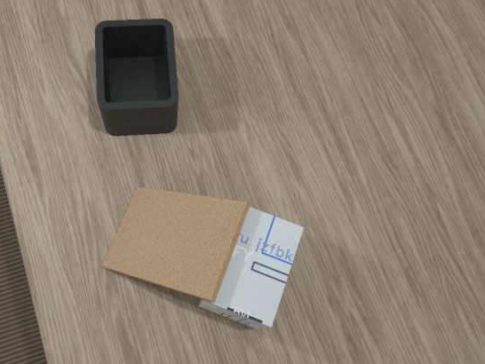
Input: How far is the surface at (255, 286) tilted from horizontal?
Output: approximately 0°
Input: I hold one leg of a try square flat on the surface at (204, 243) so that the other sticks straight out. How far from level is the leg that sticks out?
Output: approximately 50°
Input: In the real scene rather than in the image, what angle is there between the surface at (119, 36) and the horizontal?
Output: approximately 90°
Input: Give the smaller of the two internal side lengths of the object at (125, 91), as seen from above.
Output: approximately 70 millimeters
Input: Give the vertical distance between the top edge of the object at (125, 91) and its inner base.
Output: approximately 67 millimeters
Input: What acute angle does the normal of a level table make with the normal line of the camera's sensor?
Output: approximately 19°
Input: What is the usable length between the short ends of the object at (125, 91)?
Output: approximately 93 millimeters
